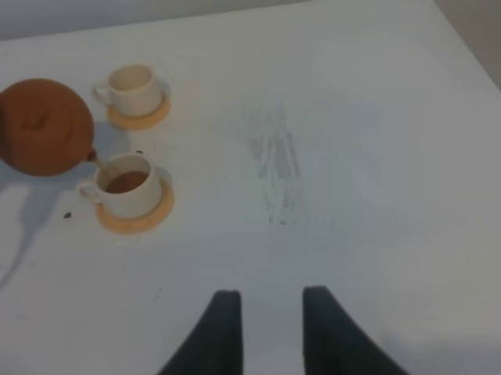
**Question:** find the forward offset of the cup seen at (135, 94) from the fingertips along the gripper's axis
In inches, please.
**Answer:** 15.5 inches more.

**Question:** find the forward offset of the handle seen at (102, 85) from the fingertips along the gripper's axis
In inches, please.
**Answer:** 16.2 inches more.

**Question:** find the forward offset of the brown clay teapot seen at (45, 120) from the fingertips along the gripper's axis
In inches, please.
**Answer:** 9.5 inches more.

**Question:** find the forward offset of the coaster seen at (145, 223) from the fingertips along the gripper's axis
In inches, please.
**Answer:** 11.0 inches more.

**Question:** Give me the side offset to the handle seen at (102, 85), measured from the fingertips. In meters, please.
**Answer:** Roughly 0.159 meters to the left for the handle seen at (102, 85).

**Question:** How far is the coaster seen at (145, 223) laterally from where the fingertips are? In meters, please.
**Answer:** 0.096 meters to the left or so.

